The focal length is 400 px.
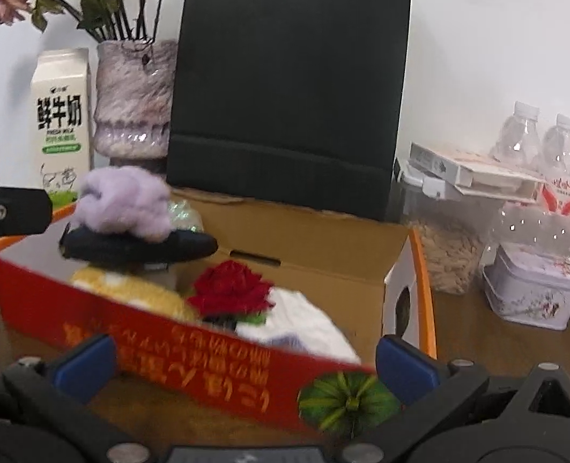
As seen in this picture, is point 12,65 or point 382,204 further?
point 12,65

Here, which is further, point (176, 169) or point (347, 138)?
point (176, 169)

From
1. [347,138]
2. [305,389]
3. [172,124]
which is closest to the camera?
[305,389]

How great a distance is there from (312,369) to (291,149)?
0.260 m

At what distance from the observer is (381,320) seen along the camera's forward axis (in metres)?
0.359

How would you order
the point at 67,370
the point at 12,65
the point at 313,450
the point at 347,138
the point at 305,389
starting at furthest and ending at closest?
the point at 12,65
the point at 347,138
the point at 305,389
the point at 67,370
the point at 313,450

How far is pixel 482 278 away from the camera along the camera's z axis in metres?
0.433

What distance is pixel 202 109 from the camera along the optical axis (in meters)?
0.419

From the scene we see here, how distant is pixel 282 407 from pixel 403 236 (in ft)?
0.764

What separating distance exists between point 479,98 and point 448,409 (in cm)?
46.8

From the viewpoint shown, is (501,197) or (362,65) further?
(362,65)

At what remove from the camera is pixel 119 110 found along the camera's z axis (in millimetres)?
421

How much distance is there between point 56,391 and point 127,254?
0.198m

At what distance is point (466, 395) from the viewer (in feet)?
0.241

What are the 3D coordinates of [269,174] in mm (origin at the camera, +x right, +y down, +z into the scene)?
(-15, -60, 417)

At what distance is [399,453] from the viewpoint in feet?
0.187

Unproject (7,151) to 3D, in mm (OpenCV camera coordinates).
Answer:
(-561, -169, 658)

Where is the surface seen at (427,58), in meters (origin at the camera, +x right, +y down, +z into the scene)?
(0.178, -0.212, 0.436)

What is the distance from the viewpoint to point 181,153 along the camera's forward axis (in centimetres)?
43.8

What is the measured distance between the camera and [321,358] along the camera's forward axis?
0.641ft

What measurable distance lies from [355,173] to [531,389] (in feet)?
1.087

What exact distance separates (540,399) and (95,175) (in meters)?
0.272

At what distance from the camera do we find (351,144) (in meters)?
0.384
